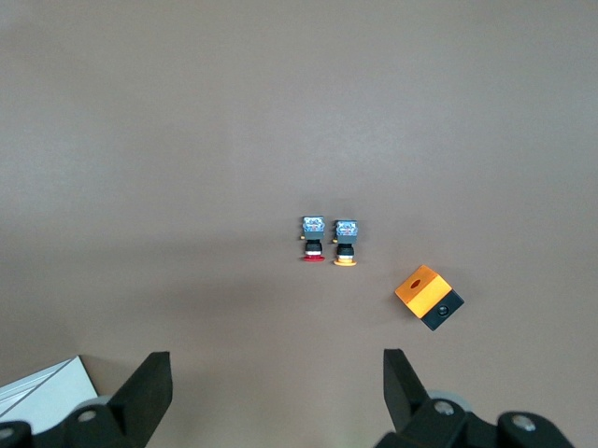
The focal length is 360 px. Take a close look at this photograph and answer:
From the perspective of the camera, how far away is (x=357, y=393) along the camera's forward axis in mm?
675

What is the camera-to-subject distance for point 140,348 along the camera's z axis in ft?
2.15

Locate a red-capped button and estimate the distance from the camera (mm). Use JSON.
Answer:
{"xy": [314, 241], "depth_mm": 617}

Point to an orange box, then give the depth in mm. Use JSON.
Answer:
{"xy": [427, 297], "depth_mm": 577}

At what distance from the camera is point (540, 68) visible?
604 mm

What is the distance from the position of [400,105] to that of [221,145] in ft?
1.01

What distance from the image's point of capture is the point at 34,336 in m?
0.65

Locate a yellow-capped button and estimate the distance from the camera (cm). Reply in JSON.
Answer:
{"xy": [345, 243], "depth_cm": 61.3}

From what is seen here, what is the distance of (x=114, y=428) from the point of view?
9.9 centimetres

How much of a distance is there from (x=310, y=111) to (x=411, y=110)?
17.1 cm

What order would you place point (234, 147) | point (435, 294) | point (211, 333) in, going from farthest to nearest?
point (211, 333)
point (234, 147)
point (435, 294)

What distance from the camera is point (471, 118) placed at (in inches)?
24.17

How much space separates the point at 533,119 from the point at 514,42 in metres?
0.13

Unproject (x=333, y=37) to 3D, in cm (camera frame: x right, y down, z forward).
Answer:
(5.3, -31.0, 59.3)

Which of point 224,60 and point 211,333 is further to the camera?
point 211,333

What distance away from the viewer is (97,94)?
0.60 m

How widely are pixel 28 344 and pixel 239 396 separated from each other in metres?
0.39

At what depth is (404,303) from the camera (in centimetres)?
65.5

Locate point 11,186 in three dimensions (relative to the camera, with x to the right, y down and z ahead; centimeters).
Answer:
(-49.7, -6.8, 61.5)

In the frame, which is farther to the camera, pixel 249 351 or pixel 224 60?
pixel 249 351
